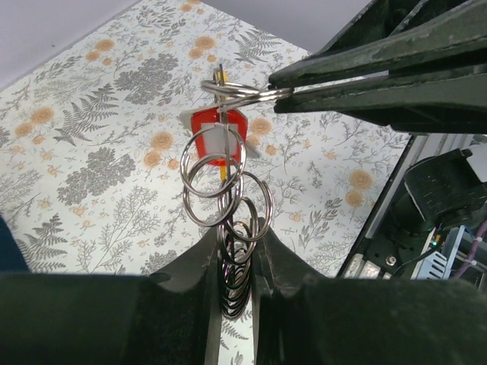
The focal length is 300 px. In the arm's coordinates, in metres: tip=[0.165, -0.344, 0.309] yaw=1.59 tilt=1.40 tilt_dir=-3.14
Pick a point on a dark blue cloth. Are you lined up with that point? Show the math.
Dark blue cloth: pixel (12, 261)
Spot straight below the gripper: (227, 307)
Offset right in the picture ≈ -0.300 m
Offset up in the picture ≈ 0.055 m
Picture right, in the arm's axes = (cos(yaw), sin(yaw)) = (cos(1.59), sin(1.59)) = (-0.019, 1.000)
Picture up, in the arm's axes = (-sin(yaw), cos(yaw)) = (-1.000, -0.019)
Move = offset right · picture right + offset up · picture up = -0.300 · (-0.019, 1.000) + 0.055 · (-1.000, -0.019) = (-0.049, -0.301) m
New position = tip + move = (0.165, -0.344) + (-0.049, -0.301) = (0.116, -0.645) m
Distance to move = √((-0.049)² + (-0.301)²) = 0.305 m
Lined up (within 0.02 m)? 0.305 ≥ 0.02, so no
